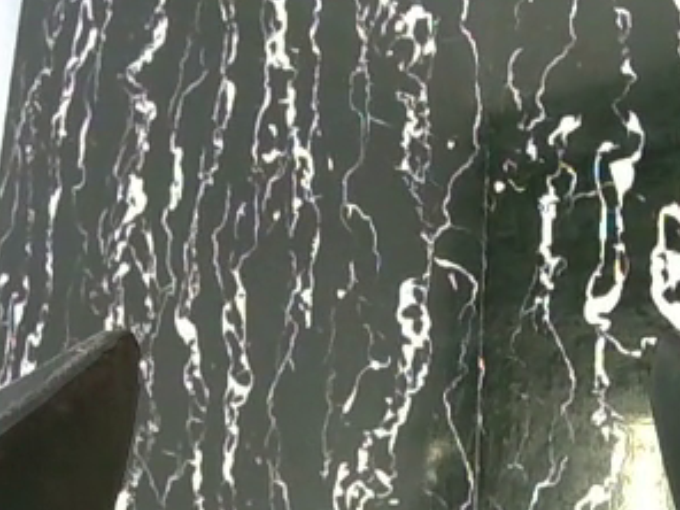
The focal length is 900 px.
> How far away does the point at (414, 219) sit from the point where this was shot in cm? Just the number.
58
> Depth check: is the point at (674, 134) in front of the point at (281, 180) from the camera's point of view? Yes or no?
Yes.
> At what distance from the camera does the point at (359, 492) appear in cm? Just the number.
58
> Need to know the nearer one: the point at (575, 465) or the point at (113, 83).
point at (575, 465)
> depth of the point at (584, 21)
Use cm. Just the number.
53
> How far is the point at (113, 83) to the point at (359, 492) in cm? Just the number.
46
